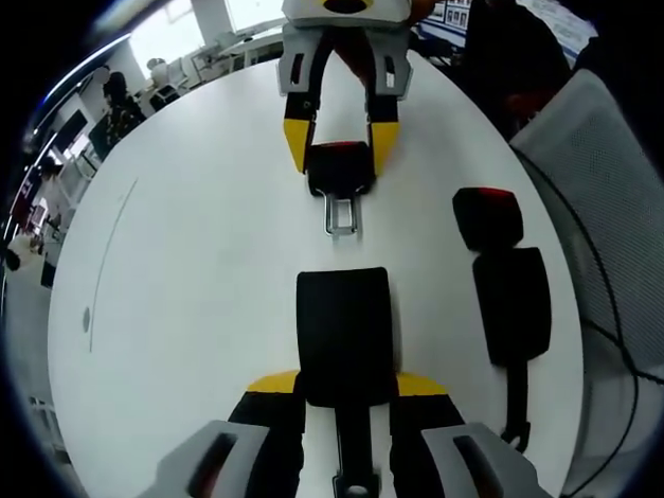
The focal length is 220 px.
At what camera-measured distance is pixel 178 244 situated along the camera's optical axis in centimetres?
17.5

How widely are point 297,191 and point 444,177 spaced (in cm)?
12.7

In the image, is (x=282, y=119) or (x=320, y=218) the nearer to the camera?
(x=320, y=218)

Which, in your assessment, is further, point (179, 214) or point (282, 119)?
point (282, 119)

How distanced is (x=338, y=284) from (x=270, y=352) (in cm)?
6.6

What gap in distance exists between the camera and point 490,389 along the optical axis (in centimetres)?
9.6

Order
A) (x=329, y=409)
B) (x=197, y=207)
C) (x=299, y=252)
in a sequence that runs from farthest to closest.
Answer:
(x=197, y=207), (x=299, y=252), (x=329, y=409)

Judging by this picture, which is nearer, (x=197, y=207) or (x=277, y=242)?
(x=277, y=242)

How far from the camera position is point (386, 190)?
0.170 metres

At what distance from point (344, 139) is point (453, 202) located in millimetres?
121

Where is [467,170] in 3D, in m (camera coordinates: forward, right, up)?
(0.173, 0.125, 0.076)

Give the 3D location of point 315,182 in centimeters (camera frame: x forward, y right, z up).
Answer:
(16.2, -1.3, 4.9)

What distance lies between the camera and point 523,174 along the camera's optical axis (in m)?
0.167

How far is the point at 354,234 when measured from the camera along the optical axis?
0.156 meters

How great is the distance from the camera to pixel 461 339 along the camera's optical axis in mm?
116

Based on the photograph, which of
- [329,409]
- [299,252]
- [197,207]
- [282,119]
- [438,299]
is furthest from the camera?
[282,119]

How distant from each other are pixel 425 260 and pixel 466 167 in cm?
11.1

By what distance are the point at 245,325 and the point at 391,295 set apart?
99 millimetres

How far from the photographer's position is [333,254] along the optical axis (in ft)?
0.496

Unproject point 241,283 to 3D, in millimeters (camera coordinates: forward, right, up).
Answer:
(150, -65, -24)

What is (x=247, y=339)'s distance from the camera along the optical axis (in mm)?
133

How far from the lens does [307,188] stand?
7.08 inches

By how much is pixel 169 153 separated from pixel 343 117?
0.877 ft
